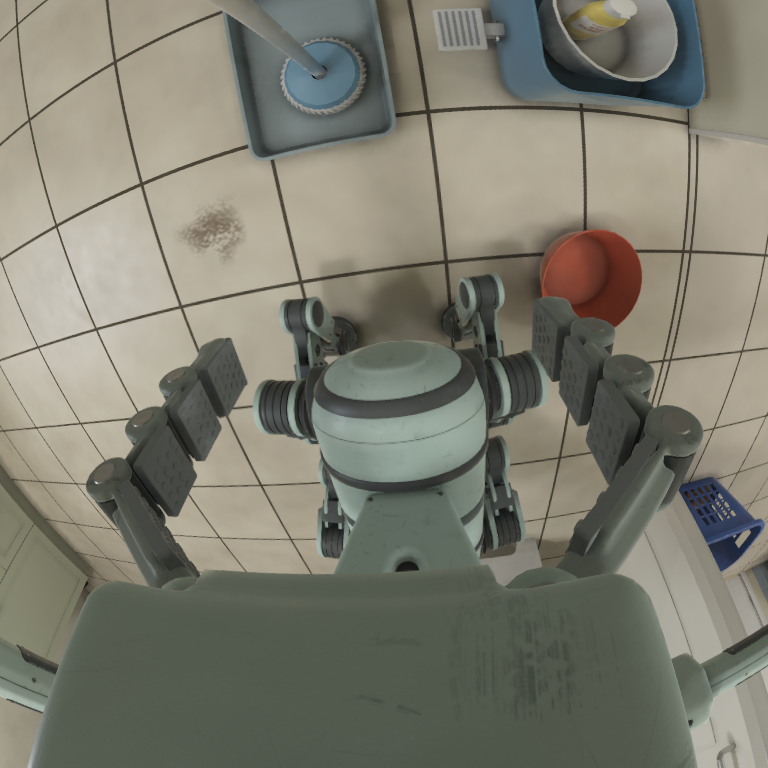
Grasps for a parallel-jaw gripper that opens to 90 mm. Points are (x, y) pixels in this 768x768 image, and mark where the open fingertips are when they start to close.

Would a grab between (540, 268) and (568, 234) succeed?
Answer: Yes

